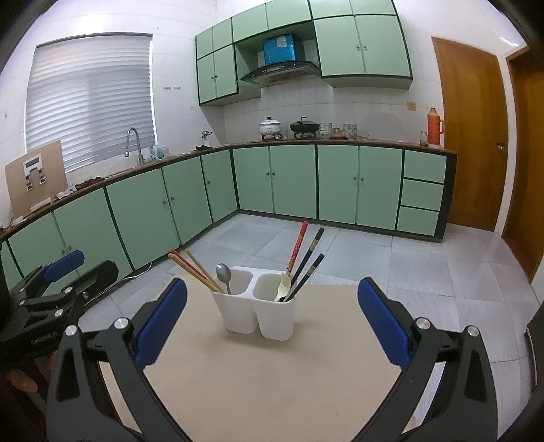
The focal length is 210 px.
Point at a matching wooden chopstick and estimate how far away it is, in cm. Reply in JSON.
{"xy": [320, 232], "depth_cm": 33.0}
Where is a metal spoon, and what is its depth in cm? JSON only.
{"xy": [223, 272], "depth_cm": 38.0}
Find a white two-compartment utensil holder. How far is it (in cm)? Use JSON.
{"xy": [250, 304], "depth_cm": 32.8}
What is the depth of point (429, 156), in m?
1.18
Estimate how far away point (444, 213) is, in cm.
126.2
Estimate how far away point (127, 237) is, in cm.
125.3
